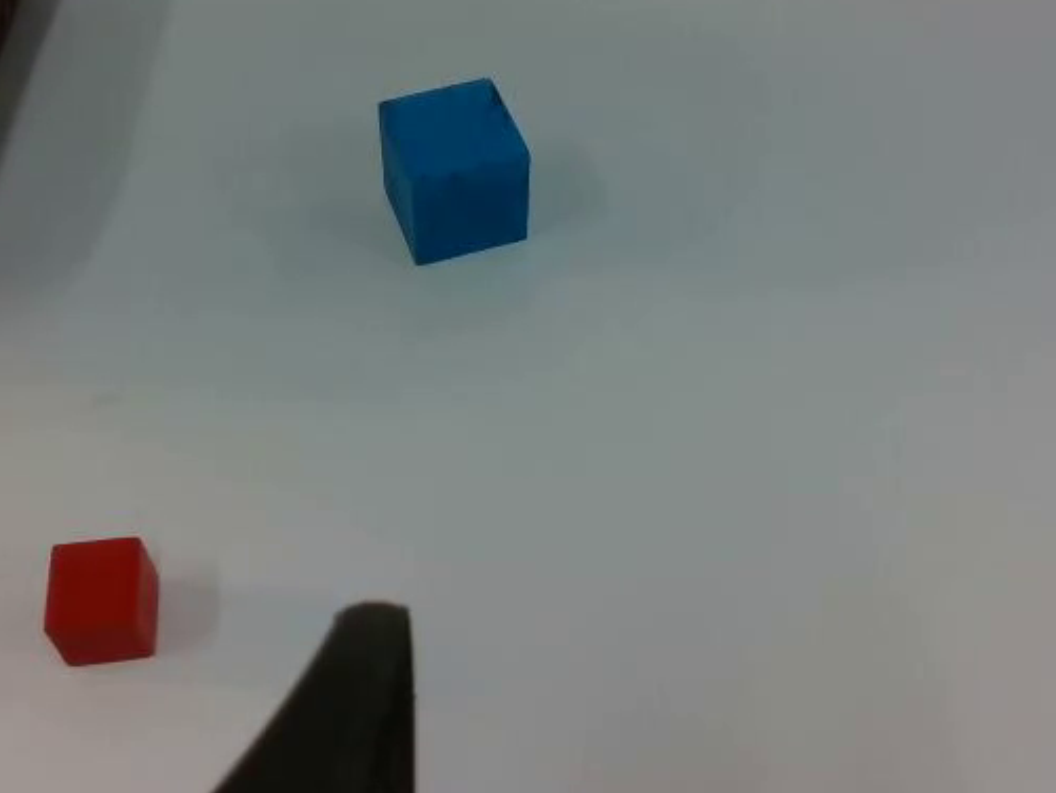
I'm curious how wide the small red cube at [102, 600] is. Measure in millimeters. 36 mm.
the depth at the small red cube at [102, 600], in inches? 15.7 in.
